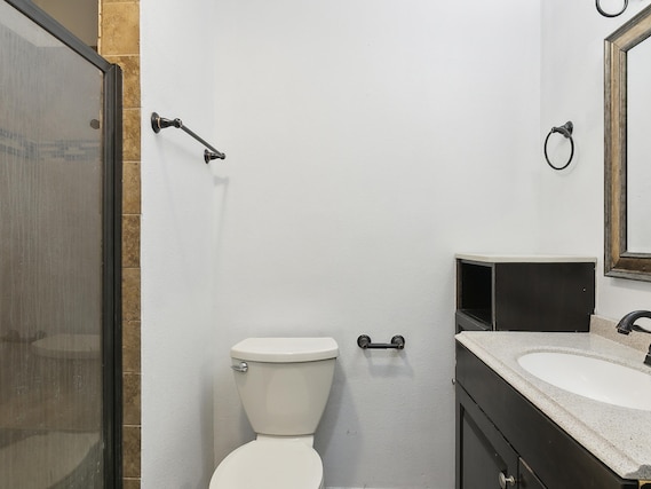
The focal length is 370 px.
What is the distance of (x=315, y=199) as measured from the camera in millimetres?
1675

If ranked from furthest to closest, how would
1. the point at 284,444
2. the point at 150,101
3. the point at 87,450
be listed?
1. the point at 284,444
2. the point at 150,101
3. the point at 87,450

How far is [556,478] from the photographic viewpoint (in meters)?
0.66

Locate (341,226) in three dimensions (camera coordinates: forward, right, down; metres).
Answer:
(1.67, 0.07, -0.08)

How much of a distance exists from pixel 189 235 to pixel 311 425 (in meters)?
0.89

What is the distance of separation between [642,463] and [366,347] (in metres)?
1.16

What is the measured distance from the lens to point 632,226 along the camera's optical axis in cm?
114

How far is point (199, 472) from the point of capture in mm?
1532

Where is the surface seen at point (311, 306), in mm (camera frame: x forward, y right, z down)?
(1673, -62, 277)

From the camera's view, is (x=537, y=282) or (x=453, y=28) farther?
(x=453, y=28)

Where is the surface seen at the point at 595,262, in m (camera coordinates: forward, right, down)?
(1.30, 0.93, 0.06)

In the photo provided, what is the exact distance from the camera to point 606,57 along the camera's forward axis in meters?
1.23

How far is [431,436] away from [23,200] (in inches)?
67.0

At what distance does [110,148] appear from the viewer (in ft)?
3.41

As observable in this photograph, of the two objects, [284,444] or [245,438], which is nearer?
[284,444]

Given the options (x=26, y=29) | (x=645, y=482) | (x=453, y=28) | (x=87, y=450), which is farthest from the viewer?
(x=453, y=28)

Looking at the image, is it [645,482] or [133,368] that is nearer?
[645,482]

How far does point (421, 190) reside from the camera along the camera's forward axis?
1.66 metres

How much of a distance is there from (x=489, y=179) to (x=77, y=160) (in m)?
1.53

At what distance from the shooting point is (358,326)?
1670mm

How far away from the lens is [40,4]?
1.40m

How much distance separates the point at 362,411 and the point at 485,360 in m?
0.86

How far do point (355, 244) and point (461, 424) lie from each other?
796 mm
